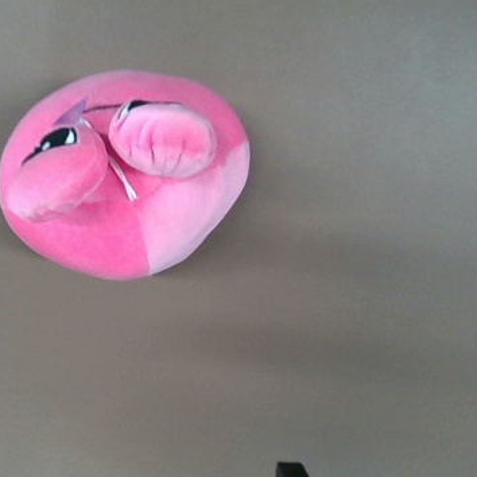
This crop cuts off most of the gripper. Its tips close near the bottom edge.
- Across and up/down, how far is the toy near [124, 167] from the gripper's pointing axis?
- 0.9 centimetres left, 11.0 centimetres up.
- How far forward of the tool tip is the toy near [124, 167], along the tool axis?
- 14.7 centimetres.
